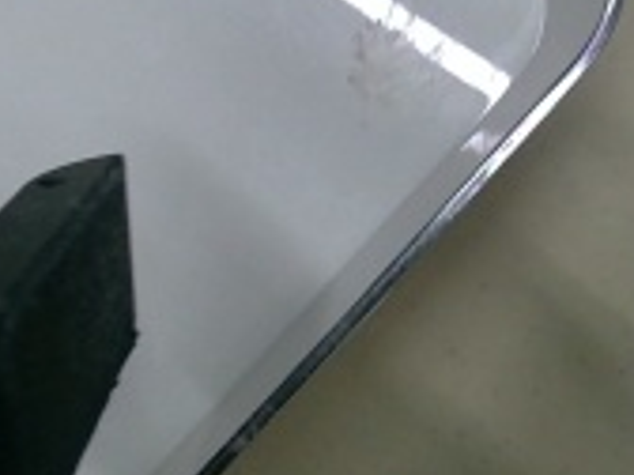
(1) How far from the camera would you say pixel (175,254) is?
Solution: 12.5 centimetres.
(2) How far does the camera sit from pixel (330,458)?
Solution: 11.7 centimetres.
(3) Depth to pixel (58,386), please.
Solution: 7.3 centimetres.
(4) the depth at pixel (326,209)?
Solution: 12.5 centimetres.
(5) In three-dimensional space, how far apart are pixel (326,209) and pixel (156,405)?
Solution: 3.8 centimetres.
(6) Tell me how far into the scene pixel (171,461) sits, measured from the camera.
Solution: 11.9 centimetres.
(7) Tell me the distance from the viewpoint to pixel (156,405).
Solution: 12.1 centimetres.
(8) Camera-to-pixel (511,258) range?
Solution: 12.1 centimetres.
